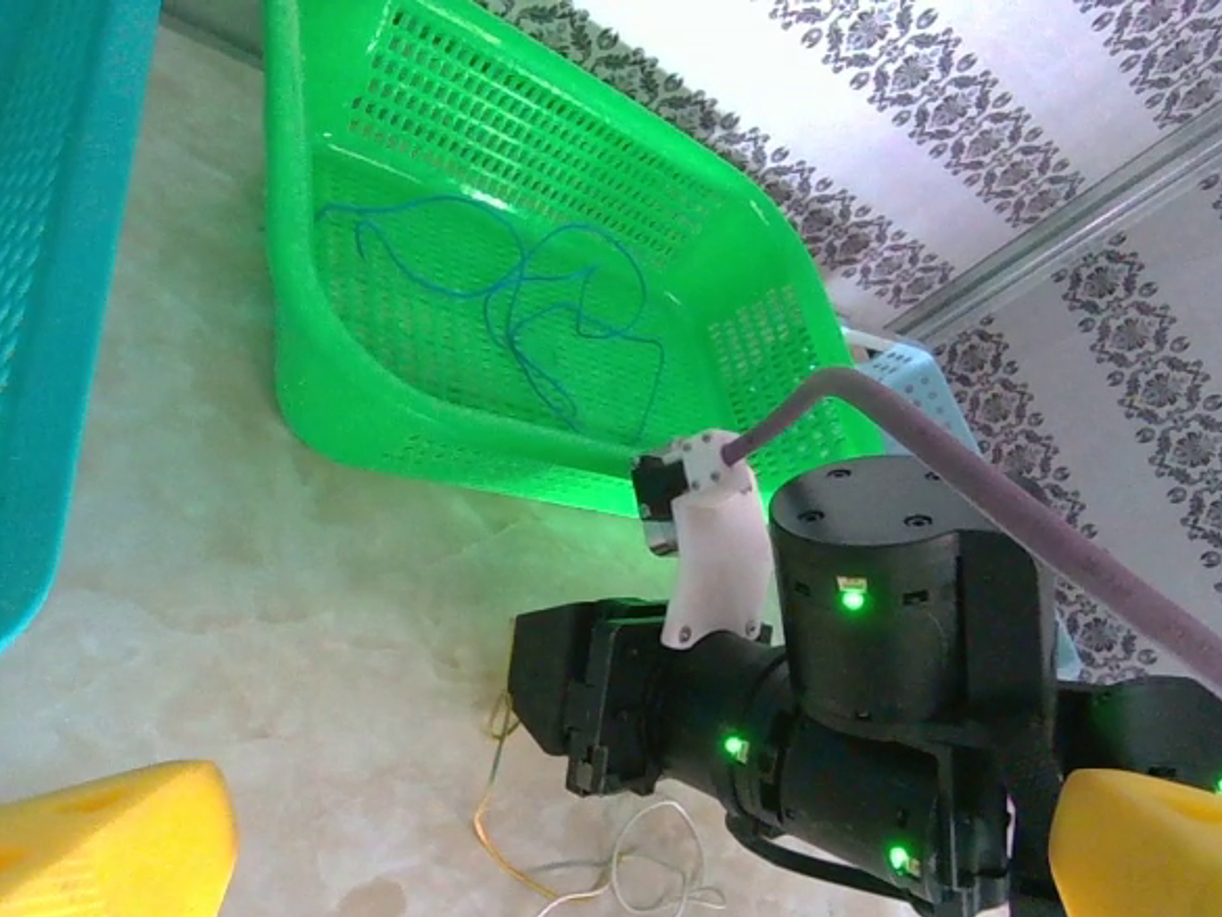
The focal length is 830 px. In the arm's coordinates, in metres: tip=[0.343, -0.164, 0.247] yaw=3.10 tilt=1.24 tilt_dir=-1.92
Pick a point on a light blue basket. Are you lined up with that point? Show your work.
Light blue basket: pixel (61, 61)
Going straight down, the gripper lands: below the image
Gap right in the image ≈ -0.127 m
Gap up in the image ≈ 0.250 m
Image right, in the arm's axes = (cos(yaw), sin(yaw)) = (cos(3.10), sin(3.10)) = (-0.999, 0.042)
Image up, in the arm's axes = (-sin(yaw), cos(yaw)) = (-0.042, -0.999)
Move = gap right × image right + gap up × image up = -0.127 × (-0.999, 0.042) + 0.250 × (-0.042, -0.999) = (0.116, -0.255) m
Goal = tip + move = (0.343, -0.164) + (0.116, -0.255) = (0.459, -0.419) m
Distance to move = √(0.116² + (-0.255)²) = 0.280 m
Lined up (within 0.02 m)? 0.280 ≥ 0.02, so no
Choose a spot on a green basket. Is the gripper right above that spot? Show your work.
Green basket: pixel (420, 105)
Going straight down, the gripper lands: below the image
Gap right in the image ≈ -0.011 m
Gap up in the image ≈ 0.411 m
Image right, in the arm's axes = (cos(yaw), sin(yaw)) = (cos(3.10), sin(3.10)) = (-0.999, 0.042)
Image up, in the arm's axes = (-sin(yaw), cos(yaw)) = (-0.042, -0.999)
Move = gap right × image right + gap up × image up = -0.011 × (-0.999, 0.042) + 0.411 × (-0.042, -0.999) = (-0.006, -0.411) m
Goal = tip + move = (0.343, -0.164) + (-0.006, -0.411) = (0.337, -0.575) m
Distance to move = √((-0.006)² + (-0.411)²) = 0.411 m
Lined up (within 0.02 m)? 0.411 ≥ 0.02, so no
